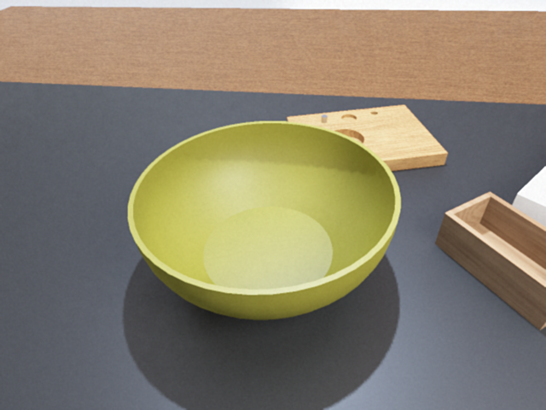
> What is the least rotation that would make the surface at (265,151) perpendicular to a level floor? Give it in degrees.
20
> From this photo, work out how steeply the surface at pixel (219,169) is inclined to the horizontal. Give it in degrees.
62
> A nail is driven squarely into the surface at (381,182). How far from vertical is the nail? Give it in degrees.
84
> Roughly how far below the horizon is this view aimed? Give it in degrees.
41
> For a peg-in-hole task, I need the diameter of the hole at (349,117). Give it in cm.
2.3
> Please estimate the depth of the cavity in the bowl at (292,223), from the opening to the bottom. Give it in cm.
8.1
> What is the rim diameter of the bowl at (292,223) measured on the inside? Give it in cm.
22.5
